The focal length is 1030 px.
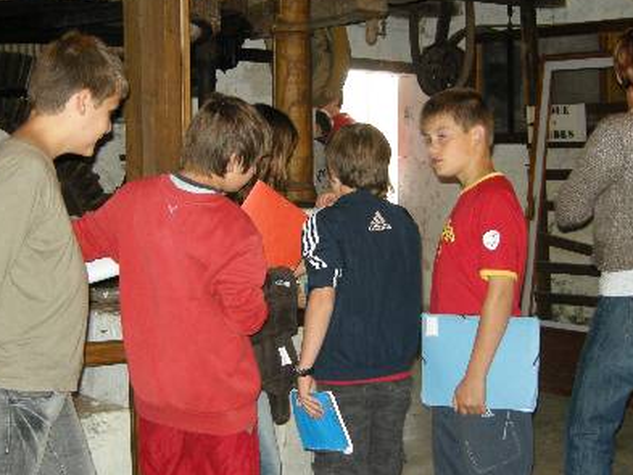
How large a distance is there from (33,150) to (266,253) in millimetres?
994

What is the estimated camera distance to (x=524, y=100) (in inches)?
318

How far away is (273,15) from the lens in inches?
211

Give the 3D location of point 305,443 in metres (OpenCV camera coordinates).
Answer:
(-0.03, 0.60, 3.00)

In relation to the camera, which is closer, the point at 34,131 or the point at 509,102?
the point at 34,131

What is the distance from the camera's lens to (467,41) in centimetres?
759

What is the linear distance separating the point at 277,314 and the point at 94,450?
142cm

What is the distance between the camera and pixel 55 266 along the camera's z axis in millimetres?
2289

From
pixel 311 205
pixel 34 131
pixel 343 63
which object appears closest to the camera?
pixel 34 131

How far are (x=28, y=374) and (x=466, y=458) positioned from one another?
4.22 ft

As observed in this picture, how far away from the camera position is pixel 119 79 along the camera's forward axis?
7.95 ft

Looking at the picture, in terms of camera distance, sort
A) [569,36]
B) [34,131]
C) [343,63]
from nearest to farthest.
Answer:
[34,131], [343,63], [569,36]

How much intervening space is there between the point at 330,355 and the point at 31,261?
1.01 m

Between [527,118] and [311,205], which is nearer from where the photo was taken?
[311,205]

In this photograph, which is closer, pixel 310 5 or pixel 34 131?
pixel 34 131

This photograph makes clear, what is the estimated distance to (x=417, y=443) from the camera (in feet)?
17.3

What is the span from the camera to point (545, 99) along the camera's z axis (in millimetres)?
7523

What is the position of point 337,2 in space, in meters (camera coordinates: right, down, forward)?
(0.11, -1.22, 5.43)

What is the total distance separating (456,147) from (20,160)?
4.11ft

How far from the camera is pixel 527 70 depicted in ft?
25.5

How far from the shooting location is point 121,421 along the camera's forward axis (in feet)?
13.4

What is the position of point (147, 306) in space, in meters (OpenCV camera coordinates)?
(-0.42, 0.17, 2.59)

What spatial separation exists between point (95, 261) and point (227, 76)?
193 inches
